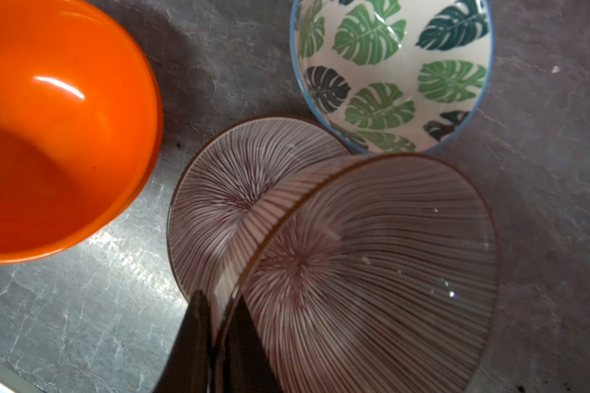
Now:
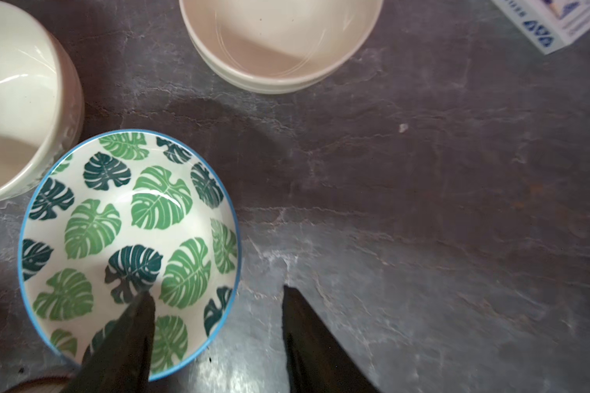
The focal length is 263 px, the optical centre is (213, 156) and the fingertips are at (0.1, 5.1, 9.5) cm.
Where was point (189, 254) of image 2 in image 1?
[375, 95]
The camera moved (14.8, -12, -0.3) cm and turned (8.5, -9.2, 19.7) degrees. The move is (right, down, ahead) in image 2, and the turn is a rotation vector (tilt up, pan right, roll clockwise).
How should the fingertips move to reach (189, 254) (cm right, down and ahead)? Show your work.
Same point in image 1: (375, 95)
Lens distortion: small
With the camera's turn undone = (375, 95) rotated by (-8.5, 9.2, -19.7) degrees = (404, 68)
Disparity in x = 404 − 189 = 215 px
Pixels from centre = 404 − 213 = 191 px
Depth = (focal length × move right − pixels from centre × move ahead) ÷ disparity = (263 × 14.8 − 191 × (-0.3)) ÷ 215 = (3892.4 − (-57.3)) ÷ 215 = 3949.7 ÷ 215 = 18.4 cm
Right of the camera ≈ -1.7 cm
Down from the camera ≈ 6.4 cm
From the fingertips = (right, down, depth) − fingertips = (-1.7, 6.4, 18.4) − (0.1, 5.1, 9.5) = (-1.8, 1.3, 8.9) cm
Between the fingers? no
